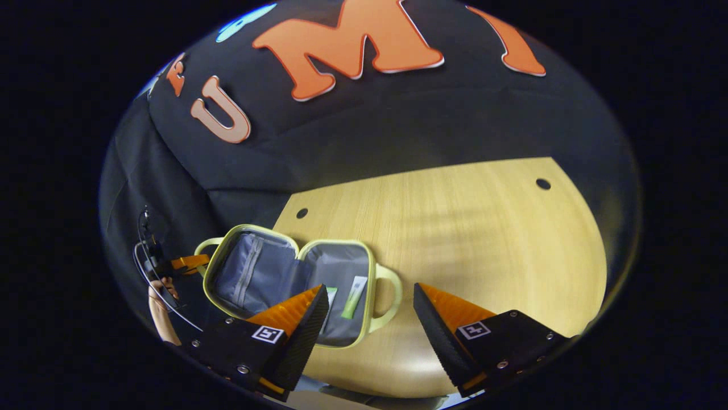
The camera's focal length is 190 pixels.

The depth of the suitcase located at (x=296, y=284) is 37.7 cm.
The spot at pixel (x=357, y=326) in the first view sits 30.4 cm from the camera.
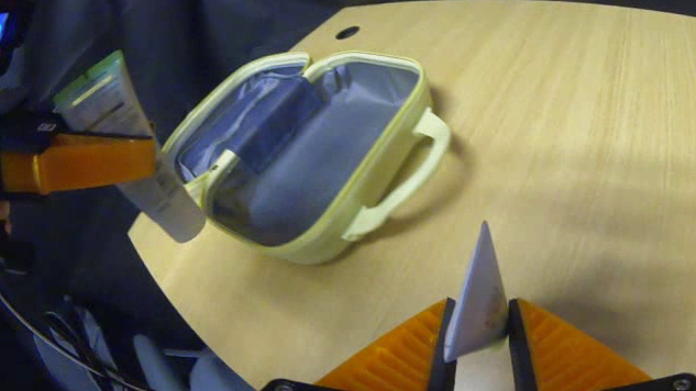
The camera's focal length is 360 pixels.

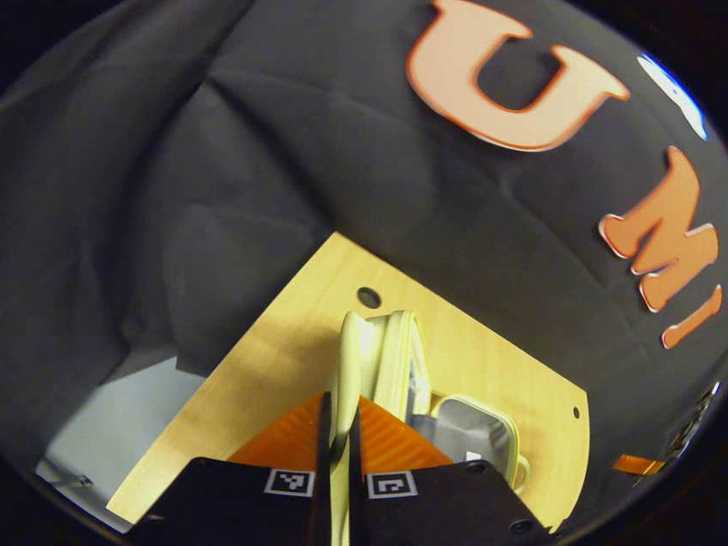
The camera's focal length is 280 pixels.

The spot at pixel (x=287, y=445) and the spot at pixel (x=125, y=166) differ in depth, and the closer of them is the spot at pixel (x=287, y=445).
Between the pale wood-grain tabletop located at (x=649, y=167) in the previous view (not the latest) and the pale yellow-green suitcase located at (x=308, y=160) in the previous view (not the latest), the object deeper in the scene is the pale yellow-green suitcase.
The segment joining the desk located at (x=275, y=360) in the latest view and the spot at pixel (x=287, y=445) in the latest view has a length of 33.6 cm.
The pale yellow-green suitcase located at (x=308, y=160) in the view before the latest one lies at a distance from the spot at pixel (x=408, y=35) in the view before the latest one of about 31.2 cm.
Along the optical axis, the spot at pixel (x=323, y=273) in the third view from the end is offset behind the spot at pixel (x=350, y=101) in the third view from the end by 6.6 cm.
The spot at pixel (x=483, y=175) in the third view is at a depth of 44.6 cm.
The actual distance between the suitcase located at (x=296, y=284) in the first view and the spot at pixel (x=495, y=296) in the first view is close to 43.9 cm.
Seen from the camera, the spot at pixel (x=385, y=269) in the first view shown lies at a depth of 36.8 cm.
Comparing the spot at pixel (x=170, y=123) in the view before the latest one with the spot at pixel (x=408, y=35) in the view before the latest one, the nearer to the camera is the spot at pixel (x=408, y=35) in the view before the latest one.
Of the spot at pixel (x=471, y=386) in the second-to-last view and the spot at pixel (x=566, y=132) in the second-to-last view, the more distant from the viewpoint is the spot at pixel (x=566, y=132) in the second-to-last view.
